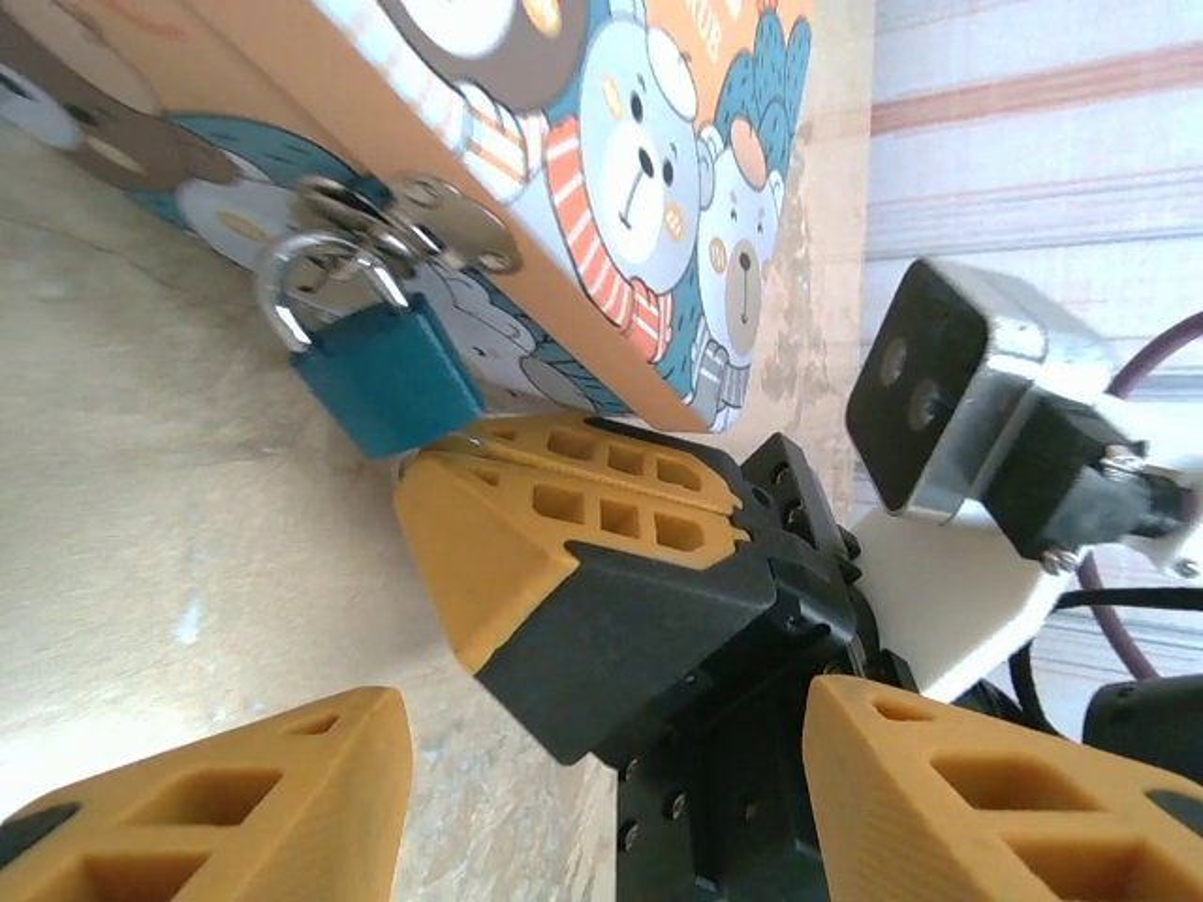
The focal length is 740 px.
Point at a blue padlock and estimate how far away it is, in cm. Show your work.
Location: (386, 371)
Opposite edges: (296, 233), (429, 443)
Apparent size = sqrt((429 - 296)^2 + (443 - 233)^2) = 249 px
Real size ≈ 4.0 cm
Depth = focal length * real size / apparent size = 740 * 4.0 / 249 = 11.9 cm
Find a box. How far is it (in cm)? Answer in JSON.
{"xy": [621, 130], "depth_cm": 11.6}
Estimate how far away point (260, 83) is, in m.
0.084
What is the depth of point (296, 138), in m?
0.092
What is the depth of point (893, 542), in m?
0.161
